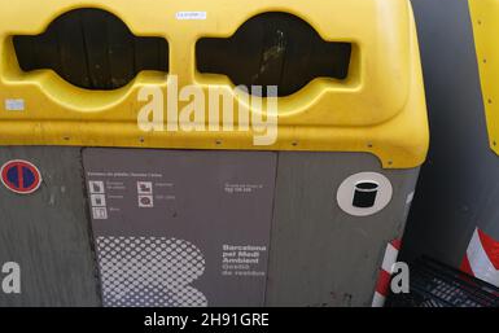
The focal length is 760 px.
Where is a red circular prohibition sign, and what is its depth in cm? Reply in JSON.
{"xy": [21, 176], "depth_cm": 261.9}
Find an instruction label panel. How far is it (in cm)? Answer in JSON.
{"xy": [180, 224], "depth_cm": 270.6}
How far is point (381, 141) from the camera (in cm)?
251.4
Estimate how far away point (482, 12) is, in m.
2.659
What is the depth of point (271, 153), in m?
2.552
